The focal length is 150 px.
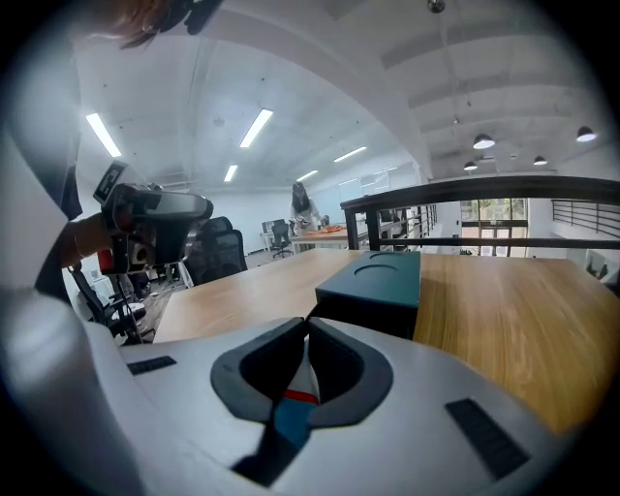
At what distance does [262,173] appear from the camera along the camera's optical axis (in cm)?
569.6

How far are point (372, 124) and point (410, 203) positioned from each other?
4.786m

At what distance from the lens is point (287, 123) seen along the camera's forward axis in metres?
3.146

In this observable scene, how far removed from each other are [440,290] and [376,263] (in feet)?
0.534

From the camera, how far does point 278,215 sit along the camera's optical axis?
20.931 feet

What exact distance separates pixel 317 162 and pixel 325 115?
2.560 meters

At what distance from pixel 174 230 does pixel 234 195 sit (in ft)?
20.487

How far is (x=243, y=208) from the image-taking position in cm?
557.3

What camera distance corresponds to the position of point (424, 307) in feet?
0.728

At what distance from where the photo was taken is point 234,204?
537.4 centimetres

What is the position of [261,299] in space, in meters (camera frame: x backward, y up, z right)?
(-0.379, -0.148, -0.132)

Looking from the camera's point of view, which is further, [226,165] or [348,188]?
[348,188]

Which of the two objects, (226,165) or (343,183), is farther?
(343,183)

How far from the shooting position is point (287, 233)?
4204mm

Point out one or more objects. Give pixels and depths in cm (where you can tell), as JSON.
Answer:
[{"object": "packet", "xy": [295, 402]}, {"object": "box", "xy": [373, 286], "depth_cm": 21.4}]

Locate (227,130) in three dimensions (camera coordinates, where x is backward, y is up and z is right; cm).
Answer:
(-274.3, 281.4, -199.5)

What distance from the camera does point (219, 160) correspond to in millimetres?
3838

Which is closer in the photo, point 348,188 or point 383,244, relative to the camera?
point 383,244
